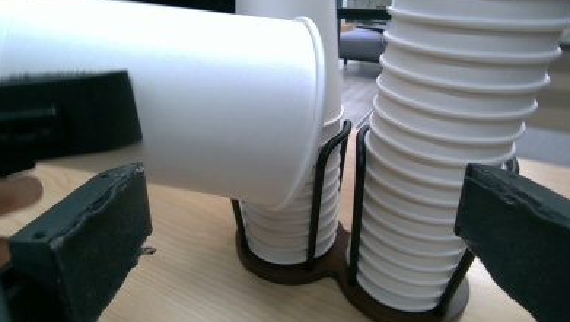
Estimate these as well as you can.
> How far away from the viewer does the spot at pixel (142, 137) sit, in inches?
approx. 4.1 inches
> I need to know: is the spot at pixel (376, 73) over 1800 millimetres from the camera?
yes
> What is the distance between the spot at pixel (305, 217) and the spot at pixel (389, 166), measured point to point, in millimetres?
approx. 83 millimetres
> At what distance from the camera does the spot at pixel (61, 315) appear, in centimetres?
approx. 5.3 centimetres
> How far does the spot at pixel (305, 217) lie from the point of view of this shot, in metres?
approx. 0.250 metres
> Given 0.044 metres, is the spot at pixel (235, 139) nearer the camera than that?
no
